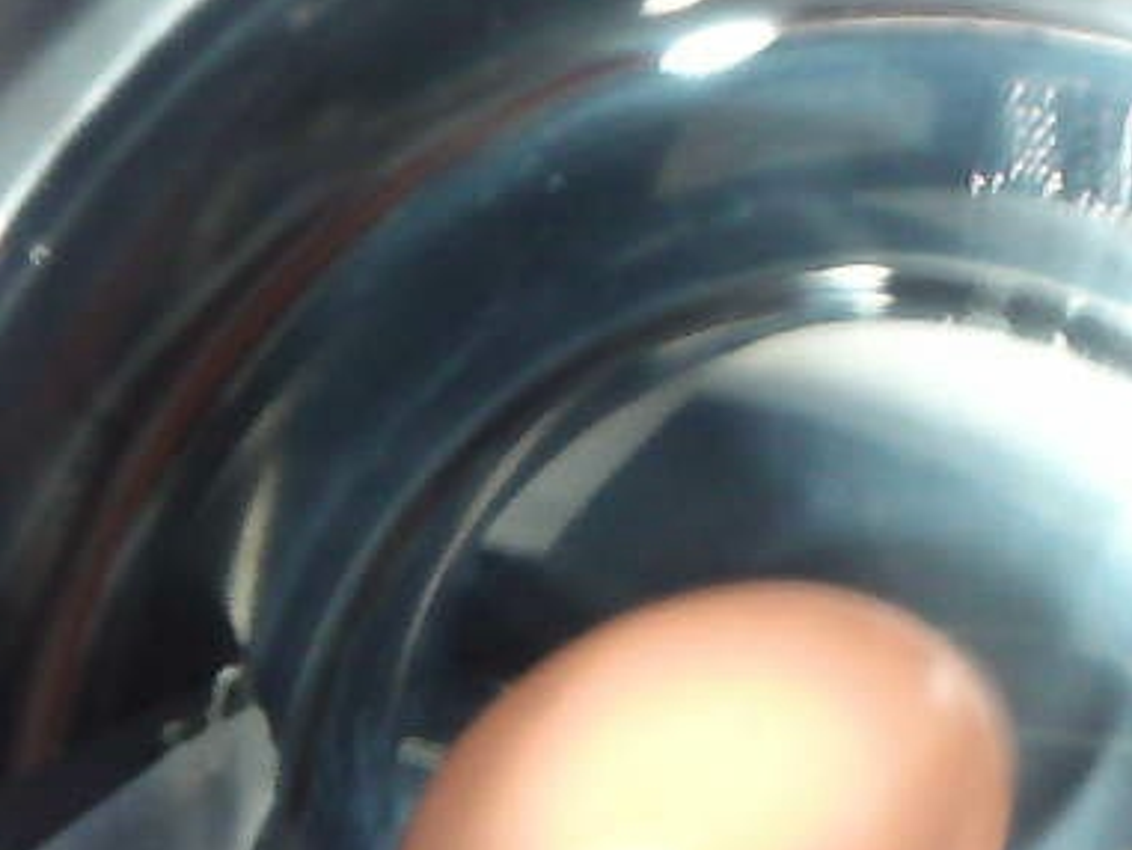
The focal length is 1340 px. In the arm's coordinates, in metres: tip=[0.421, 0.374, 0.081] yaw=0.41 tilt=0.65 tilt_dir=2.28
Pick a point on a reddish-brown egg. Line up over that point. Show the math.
Reddish-brown egg: pixel (702, 836)
Where the gripper would land: (732, 709)
Error right in the picture ≈ 0.004 m
Error up in the picture ≈ -0.011 m
Picture right, in the arm's axes = (cos(yaw), sin(yaw)) = (cos(0.41), sin(0.41)) = (0.917, 0.399)
Picture up, in the arm's axes = (-sin(yaw), cos(yaw)) = (-0.399, 0.917)
Move = error right × picture right + error up × picture up = 0.004 × (0.917, 0.399) + (-0.011) × (-0.399, 0.917) = (0.008, -0.008) m
Target = tip + move = (0.421, 0.374) + (0.008, -0.008) = (0.429, 0.366) m
Distance to move = √(0.008² + (-0.008)²) = 0.011 m
Lined up before the move (within 0.02 m)? 0.011 < 0.02, so yes
